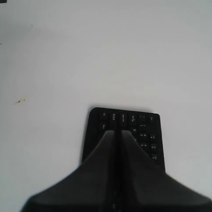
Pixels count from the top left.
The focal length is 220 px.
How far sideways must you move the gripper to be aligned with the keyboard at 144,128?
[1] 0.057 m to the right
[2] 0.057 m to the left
[1] 0.057 m to the right
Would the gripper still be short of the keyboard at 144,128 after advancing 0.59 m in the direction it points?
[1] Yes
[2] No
[2] No
